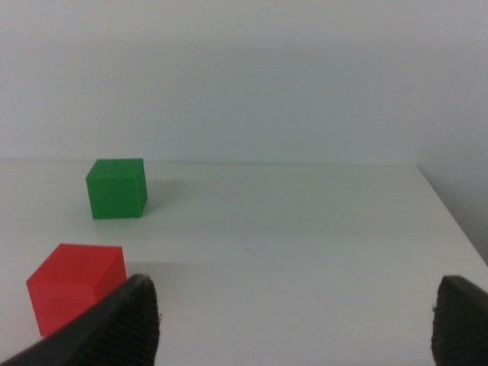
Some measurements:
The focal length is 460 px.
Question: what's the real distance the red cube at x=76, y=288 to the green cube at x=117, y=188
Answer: 7.1 inches.

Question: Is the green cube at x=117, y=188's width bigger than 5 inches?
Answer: No.

